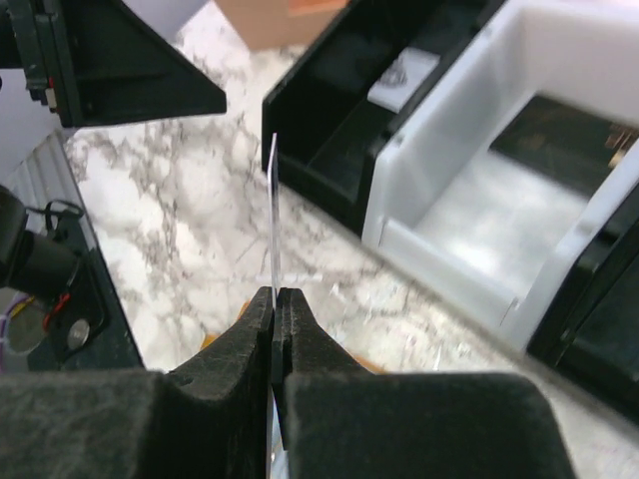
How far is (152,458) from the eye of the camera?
0.098 feet

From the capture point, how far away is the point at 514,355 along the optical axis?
26.1 cm

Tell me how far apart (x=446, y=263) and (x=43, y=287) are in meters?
0.403

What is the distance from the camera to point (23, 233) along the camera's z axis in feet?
1.305

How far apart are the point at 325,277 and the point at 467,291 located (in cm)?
11.9

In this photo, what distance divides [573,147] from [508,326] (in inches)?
5.53

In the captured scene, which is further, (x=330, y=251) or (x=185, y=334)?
(x=185, y=334)

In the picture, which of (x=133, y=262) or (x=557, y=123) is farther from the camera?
(x=133, y=262)

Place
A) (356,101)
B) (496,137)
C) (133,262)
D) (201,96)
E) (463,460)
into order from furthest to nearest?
(133,262), (356,101), (496,137), (201,96), (463,460)

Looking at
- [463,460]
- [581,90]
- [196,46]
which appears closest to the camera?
[463,460]

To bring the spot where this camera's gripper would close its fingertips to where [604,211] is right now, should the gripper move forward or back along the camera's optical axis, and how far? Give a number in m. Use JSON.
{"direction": "forward", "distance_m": 0.051}

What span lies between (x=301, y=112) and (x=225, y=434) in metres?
0.331

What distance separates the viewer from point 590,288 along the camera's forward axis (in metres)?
0.200

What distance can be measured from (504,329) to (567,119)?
162mm

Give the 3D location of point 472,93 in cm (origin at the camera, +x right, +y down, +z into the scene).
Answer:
(9.7, -9.3, 28.1)

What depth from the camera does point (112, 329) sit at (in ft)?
1.354

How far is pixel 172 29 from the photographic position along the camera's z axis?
0.626 m

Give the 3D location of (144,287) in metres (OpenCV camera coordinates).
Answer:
(-0.174, 0.048, 0.419)

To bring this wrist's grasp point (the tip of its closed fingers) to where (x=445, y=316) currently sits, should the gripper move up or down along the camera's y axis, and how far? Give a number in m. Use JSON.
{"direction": "down", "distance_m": 0.032}

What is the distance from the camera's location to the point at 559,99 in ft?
1.018

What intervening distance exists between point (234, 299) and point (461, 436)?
34.7cm

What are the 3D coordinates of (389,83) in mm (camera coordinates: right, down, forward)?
(61, -137, 383)

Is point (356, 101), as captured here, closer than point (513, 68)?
No

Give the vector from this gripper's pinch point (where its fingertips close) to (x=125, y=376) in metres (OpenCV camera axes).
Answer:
(-0.001, -0.009, -0.116)

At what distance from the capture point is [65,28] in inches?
7.37

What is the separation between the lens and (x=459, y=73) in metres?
0.267

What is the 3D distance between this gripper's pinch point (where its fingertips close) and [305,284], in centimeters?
19.5
